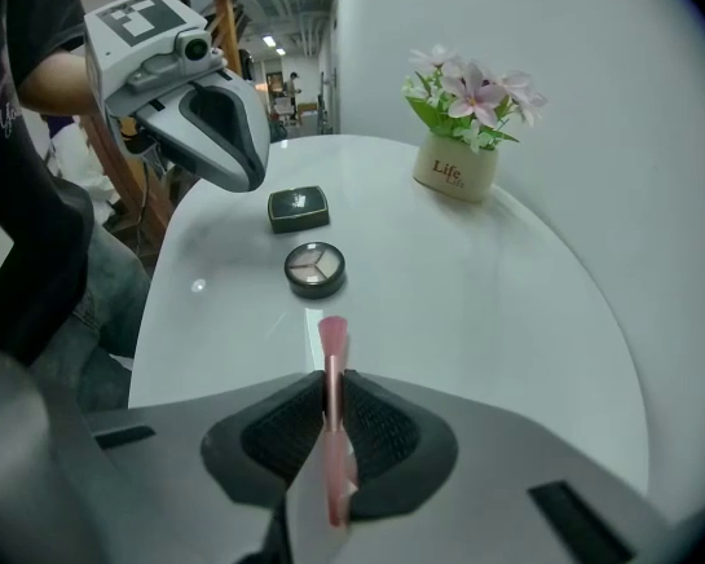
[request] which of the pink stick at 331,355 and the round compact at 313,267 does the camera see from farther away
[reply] The round compact.
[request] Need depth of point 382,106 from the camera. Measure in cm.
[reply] About 89.1 cm from the camera.
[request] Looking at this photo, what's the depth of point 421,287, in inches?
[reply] It's 6.4 in away.
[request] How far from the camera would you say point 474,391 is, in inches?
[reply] 4.5 in.
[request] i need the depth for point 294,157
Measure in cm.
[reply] 33.8 cm from the camera.
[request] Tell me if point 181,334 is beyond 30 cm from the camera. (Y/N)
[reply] N
